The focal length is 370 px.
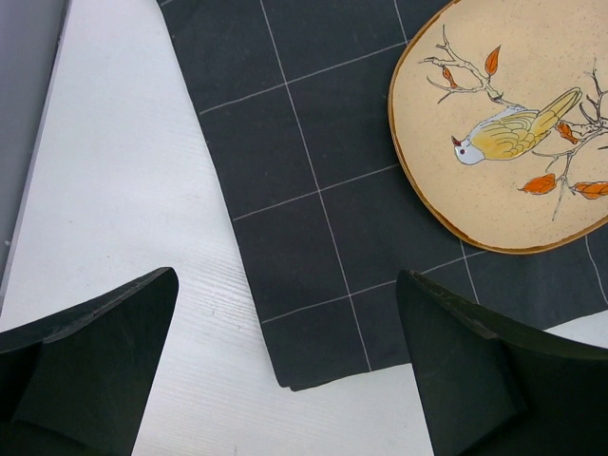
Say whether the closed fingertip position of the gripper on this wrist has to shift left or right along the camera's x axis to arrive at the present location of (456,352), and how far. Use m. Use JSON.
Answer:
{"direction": "right", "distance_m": 0.045}

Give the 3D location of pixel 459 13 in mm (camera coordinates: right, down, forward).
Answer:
(117, -161, 267)

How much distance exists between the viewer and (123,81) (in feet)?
0.969

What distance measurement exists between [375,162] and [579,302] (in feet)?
0.651

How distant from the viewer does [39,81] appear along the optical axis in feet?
1.062

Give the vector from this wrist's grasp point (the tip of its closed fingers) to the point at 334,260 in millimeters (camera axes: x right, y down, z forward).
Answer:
(34, 4, 149)

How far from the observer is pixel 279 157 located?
0.964 ft

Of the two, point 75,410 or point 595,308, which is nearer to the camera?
point 75,410

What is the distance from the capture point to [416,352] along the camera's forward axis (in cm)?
12.5

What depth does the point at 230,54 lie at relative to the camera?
0.948ft

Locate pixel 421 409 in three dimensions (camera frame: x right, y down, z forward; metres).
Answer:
(0.103, 0.148, 0.311)

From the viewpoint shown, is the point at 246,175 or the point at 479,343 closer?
the point at 479,343

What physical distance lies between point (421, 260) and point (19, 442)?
10.72 inches

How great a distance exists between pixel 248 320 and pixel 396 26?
26.1 cm

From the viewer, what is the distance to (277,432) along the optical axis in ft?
1.039

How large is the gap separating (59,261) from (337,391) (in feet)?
0.851

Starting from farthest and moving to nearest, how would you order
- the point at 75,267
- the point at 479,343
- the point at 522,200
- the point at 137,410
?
1. the point at 75,267
2. the point at 522,200
3. the point at 137,410
4. the point at 479,343

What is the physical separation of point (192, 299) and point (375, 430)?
19.1cm

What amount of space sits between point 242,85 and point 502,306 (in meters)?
0.272

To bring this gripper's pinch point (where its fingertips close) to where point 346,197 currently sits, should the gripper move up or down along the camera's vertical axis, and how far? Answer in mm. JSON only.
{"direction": "up", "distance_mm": 46}

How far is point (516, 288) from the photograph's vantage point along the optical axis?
295mm

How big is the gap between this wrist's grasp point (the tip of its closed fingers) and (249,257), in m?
0.156

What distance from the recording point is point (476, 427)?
3.30 inches

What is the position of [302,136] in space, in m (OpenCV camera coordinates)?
(0.002, -0.077, 0.292)

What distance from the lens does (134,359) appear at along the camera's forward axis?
112 mm

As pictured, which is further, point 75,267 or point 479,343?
point 75,267

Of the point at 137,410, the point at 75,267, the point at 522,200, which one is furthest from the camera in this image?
the point at 75,267
